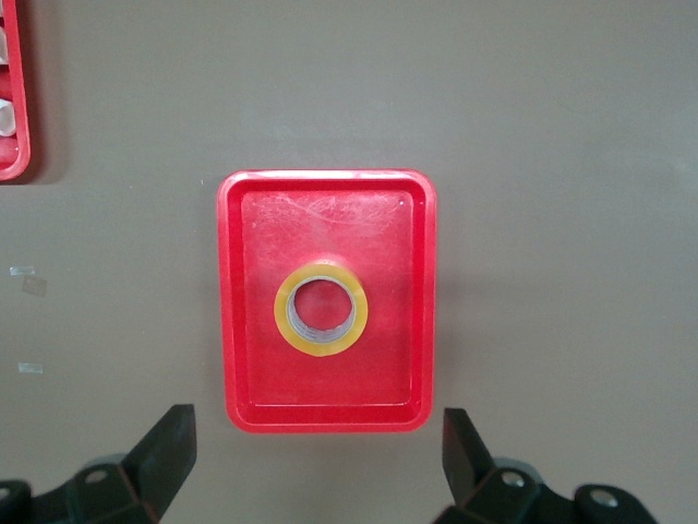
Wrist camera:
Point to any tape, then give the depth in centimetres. <321, 308>, 55.5 cm
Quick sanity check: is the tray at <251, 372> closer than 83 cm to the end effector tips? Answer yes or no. yes
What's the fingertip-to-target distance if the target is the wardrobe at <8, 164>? I can't see the wardrobe here.
